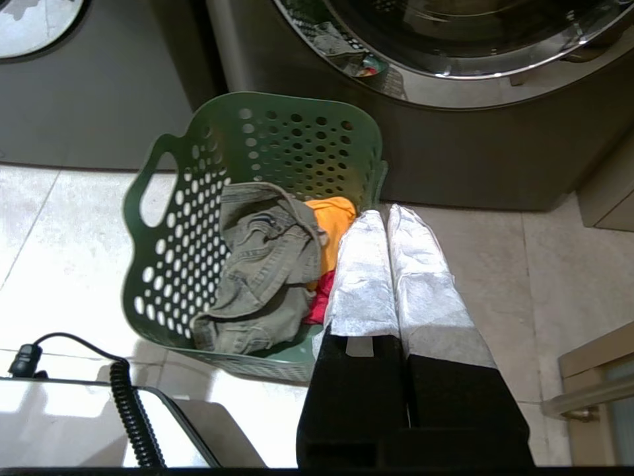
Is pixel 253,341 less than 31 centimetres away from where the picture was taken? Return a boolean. false
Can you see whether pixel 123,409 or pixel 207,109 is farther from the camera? pixel 207,109
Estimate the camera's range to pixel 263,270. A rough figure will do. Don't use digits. sixty-eight centimetres
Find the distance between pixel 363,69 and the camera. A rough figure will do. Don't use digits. fifty-eight centimetres
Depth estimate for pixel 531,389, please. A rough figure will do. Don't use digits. seventy-five centimetres
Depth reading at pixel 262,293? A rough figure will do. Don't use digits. sixty-eight centimetres
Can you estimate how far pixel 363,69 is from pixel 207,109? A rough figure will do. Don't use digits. twenty-three centimetres
